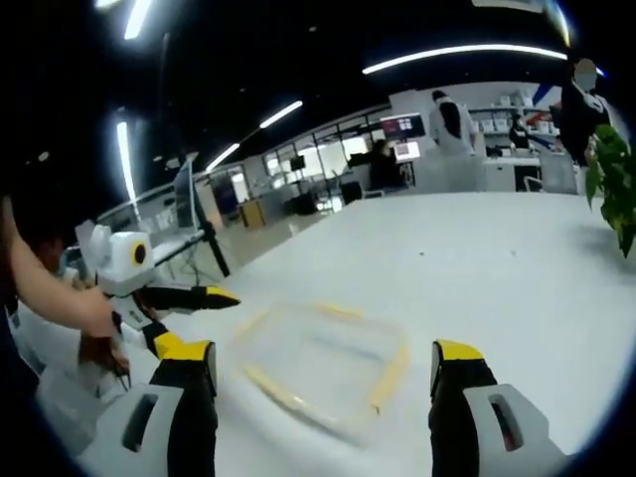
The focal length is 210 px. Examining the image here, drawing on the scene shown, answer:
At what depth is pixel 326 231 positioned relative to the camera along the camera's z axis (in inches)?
30.35

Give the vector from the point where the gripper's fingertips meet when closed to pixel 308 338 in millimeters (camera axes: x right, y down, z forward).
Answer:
(-31, 81, 160)

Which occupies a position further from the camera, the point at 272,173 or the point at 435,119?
the point at 272,173

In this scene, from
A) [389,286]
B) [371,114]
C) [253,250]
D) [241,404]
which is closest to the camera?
[241,404]

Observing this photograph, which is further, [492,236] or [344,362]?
[492,236]

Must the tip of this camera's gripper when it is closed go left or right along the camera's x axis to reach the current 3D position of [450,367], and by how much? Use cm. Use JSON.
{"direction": "right", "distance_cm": 4.6}

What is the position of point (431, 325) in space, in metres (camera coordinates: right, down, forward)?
(0.147, 0.107, 0.240)

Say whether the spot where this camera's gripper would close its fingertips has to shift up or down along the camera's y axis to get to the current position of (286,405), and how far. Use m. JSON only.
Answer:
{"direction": "down", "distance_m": 0.126}

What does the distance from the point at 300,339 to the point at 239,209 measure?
5.218 meters

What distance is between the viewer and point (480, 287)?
262mm

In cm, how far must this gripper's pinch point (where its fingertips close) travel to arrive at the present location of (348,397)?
12.1

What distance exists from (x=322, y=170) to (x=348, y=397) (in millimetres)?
5716

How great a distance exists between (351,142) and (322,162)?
3.260ft

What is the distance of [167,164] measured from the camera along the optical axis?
12.329 feet

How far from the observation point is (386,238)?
0.555 m

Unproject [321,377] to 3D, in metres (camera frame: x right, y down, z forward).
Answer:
(0.000, 0.158, 0.218)

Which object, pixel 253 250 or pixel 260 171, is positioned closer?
pixel 253 250

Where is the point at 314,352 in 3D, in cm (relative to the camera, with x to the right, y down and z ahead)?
(-1.0, 14.4, 25.9)

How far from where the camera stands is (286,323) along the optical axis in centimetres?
33.3

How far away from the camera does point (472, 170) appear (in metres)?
1.184

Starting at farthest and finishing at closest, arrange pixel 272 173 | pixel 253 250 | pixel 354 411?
pixel 272 173 > pixel 253 250 > pixel 354 411

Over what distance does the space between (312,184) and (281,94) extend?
2.487 m

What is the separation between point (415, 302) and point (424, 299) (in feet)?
0.052

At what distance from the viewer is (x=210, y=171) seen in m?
4.785

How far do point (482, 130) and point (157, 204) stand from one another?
308.68 inches

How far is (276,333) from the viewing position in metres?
0.314

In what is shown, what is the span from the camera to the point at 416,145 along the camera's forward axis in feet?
8.902
